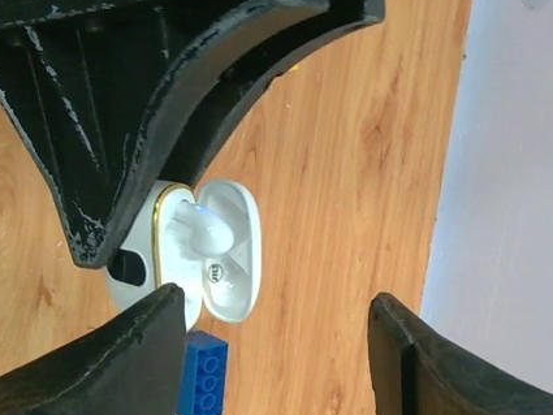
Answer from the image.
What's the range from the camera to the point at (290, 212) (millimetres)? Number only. 545
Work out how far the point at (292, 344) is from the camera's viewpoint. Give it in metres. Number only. 0.574
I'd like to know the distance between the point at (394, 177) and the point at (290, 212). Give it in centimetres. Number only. 17.3
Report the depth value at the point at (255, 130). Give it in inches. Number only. 19.7
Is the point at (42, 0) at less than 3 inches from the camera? no
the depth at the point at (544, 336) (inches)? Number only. 25.2
